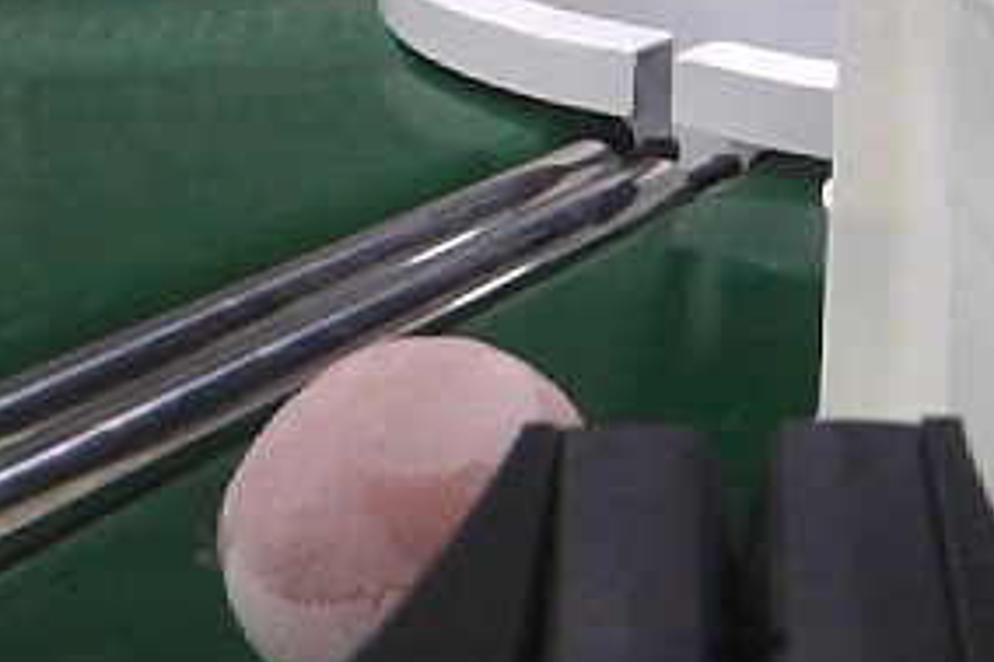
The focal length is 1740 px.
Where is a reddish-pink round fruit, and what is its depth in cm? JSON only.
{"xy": [379, 506], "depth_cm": 36.0}
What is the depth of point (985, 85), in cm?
35.3
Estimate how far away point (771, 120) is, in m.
0.74
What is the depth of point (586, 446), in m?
0.11
